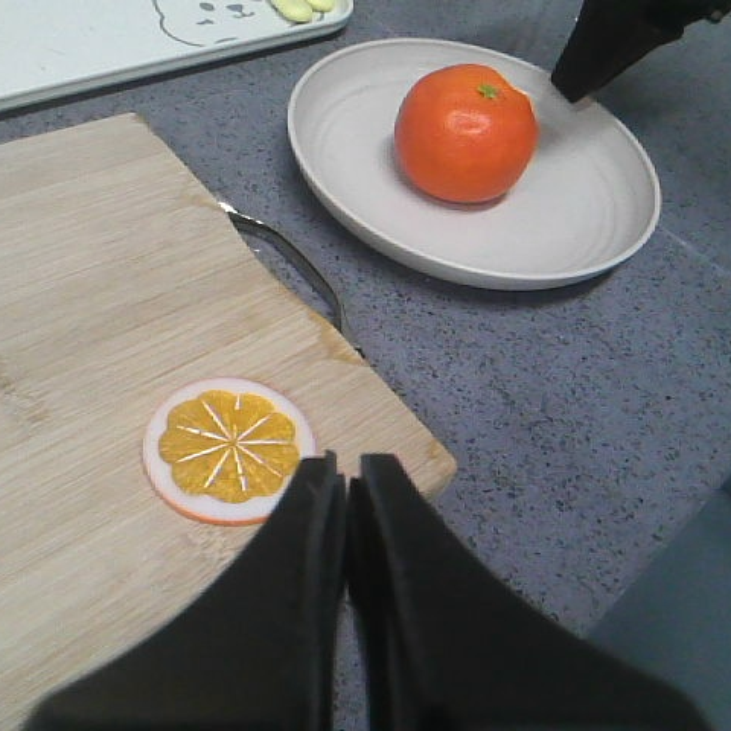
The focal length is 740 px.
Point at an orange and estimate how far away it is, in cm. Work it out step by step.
Position in the image: (465, 130)
Edges: (395, 133), (538, 133)
Apparent size = 538 − 395 = 143 px
Real size ≈ 7.2 cm
Depth = focal length × real size / apparent size = 740 × 7.2 / 143 = 37.3 cm
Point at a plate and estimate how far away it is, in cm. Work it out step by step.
Position in the image: (580, 212)
Edges: (289, 105), (653, 227)
Apparent size = √((653 − 289)² + (227 − 105)²) = 384 px
Real size ≈ 19.5 cm
Depth = focal length × real size / apparent size = 740 × 19.5 / 384 = 37.6 cm
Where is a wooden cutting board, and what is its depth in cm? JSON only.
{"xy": [52, 280], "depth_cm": 29.6}
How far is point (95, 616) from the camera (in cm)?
21.9
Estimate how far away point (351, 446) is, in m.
0.27
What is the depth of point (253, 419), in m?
0.27
